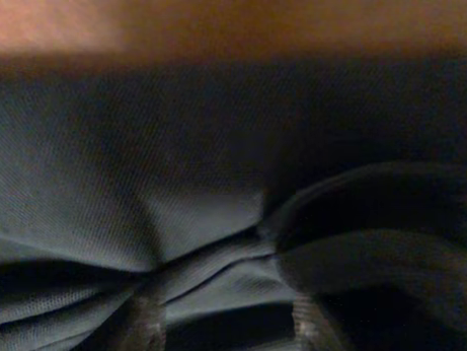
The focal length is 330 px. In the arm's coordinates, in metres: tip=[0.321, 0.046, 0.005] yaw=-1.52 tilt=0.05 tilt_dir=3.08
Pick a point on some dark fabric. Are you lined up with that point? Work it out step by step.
Dark fabric: pixel (229, 188)
Spot straight below the gripper: (228, 253)
Gap right in the image ≈ 0.000 m
Gap up in the image ≈ 0.026 m
Image right, in the arm's axes = (cos(yaw), sin(yaw)) = (cos(-1.52), sin(-1.52)) = (0.051, -0.999)
Image up, in the arm's axes = (-sin(yaw), cos(yaw)) = (0.999, 0.051)
Move = gap right × image right + gap up × image up = 0.000 × (0.051, -0.999) + 0.026 × (0.999, 0.051) = (0.026, 0.001) m
New position = tip + move = (0.321, 0.046) + (0.026, 0.001) = (0.347, 0.047) m
Distance to move = √(0.026² + 0.001²) = 0.026 m
Lined up (within 0.02 m)? 0.026 ≥ 0.02, so no
